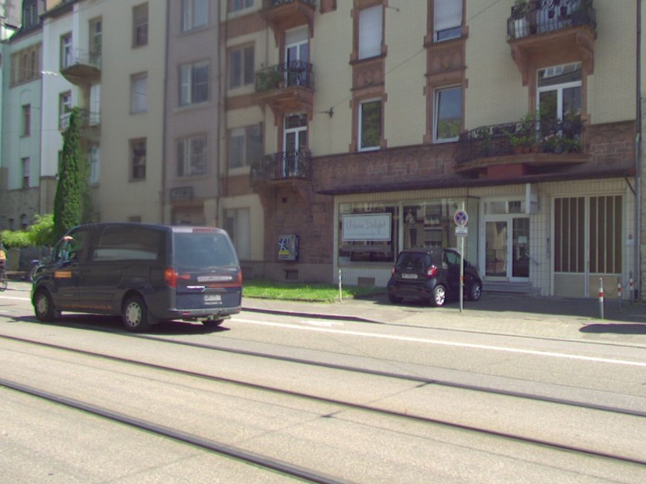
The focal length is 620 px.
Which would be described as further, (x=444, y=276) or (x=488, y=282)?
(x=488, y=282)

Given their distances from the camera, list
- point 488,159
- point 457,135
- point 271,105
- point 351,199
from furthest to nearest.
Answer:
1. point 271,105
2. point 351,199
3. point 457,135
4. point 488,159

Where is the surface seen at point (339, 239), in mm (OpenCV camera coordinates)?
(703, -108, 24481)

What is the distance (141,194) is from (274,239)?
22.4 meters

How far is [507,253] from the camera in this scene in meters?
22.7

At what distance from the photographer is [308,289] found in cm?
1807

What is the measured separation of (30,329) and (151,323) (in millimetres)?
1864

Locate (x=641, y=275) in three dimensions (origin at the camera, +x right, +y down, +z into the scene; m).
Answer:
(8.98, 0.93, 16.76)

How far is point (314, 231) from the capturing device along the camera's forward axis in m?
25.1

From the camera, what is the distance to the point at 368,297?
1712 centimetres

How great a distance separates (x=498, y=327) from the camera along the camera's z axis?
40.0 feet

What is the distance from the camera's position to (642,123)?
1687cm

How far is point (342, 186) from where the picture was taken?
77.5 ft

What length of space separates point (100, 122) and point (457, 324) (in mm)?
28922

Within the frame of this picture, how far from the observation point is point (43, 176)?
40655mm

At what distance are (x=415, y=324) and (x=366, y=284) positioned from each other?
6.79 meters

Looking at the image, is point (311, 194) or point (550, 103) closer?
point (550, 103)

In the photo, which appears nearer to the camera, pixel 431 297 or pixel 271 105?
pixel 431 297

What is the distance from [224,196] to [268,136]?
4.36 meters

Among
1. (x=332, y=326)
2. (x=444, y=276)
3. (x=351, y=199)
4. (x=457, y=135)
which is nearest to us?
(x=332, y=326)

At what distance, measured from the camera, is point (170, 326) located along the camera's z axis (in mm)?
10620

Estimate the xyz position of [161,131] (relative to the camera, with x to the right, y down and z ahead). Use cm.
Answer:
(-803, -541, 3233)

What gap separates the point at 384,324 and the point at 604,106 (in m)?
10.4
